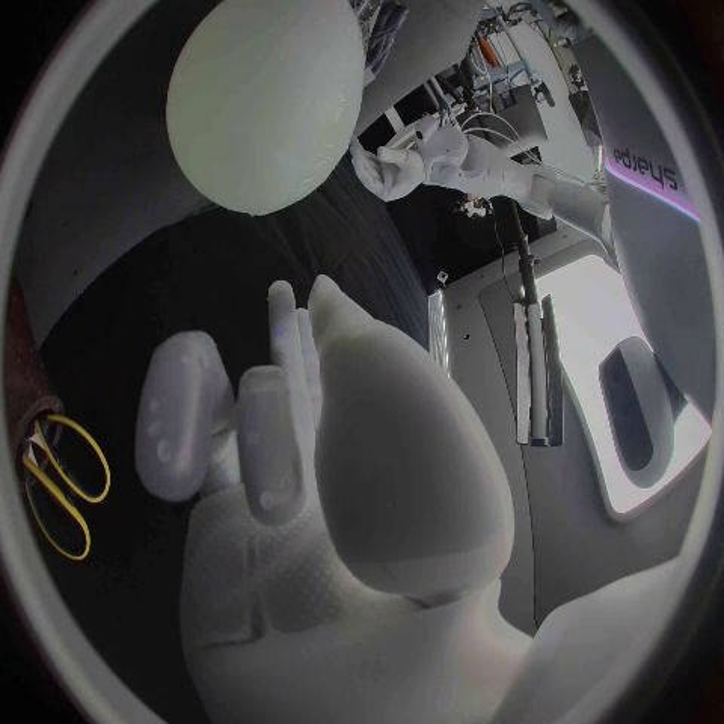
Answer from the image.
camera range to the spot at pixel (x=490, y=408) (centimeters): 143.1
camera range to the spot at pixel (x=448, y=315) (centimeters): 243.8
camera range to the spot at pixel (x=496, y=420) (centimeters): 134.3
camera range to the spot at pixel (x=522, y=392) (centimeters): 44.9
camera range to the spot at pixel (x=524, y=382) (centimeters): 45.5
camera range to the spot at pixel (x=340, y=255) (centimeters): 121.0
